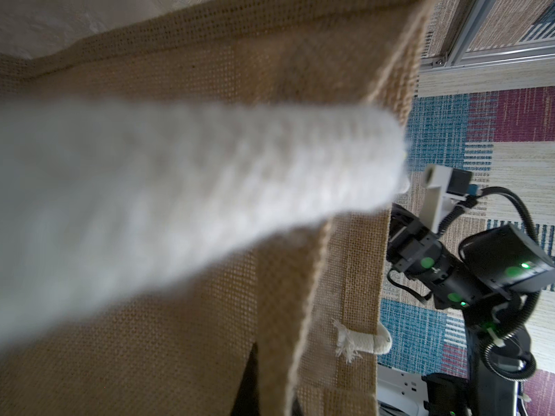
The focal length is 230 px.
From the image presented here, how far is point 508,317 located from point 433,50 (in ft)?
2.10

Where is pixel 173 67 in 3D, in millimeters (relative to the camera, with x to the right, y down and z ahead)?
(-46, -57, 100)

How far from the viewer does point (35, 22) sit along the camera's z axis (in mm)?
148

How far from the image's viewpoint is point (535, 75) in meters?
0.60

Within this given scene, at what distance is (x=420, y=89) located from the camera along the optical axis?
70.6cm

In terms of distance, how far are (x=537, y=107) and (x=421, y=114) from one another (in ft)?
0.84

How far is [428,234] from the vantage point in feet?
0.97

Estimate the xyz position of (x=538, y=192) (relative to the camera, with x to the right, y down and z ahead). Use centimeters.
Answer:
(69.0, -3.8, 61.9)

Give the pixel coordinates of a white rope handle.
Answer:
[163, 187]

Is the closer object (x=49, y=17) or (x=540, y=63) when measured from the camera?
(x=49, y=17)

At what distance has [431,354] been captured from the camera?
733 mm

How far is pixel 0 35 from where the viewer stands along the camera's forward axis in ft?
0.45

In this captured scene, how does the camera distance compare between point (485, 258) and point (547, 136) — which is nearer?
point (485, 258)

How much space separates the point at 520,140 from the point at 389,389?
68.3 centimetres

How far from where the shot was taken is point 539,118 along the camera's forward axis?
60.9 centimetres

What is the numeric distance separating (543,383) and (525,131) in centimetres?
61.8

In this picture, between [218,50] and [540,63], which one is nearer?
[218,50]

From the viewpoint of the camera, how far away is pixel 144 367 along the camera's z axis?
113 millimetres
